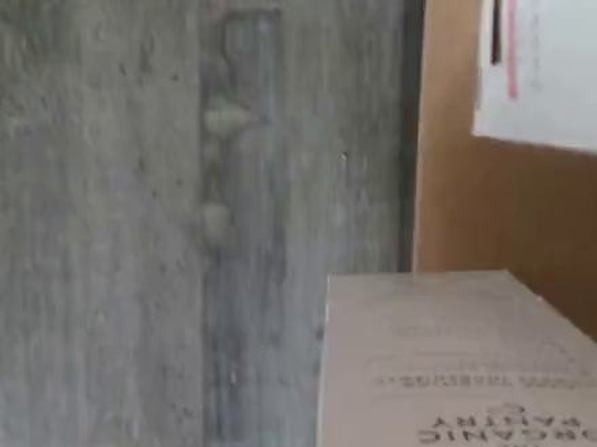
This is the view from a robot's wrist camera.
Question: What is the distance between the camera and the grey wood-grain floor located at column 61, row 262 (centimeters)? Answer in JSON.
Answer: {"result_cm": 39}

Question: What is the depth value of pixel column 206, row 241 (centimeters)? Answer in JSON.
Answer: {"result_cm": 39}

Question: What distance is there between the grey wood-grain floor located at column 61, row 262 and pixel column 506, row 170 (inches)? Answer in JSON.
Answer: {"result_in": 8}

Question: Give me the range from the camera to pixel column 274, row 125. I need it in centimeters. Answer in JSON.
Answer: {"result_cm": 38}

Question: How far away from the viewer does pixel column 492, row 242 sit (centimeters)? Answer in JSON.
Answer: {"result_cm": 32}

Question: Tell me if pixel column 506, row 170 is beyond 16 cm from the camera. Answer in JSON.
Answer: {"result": true}

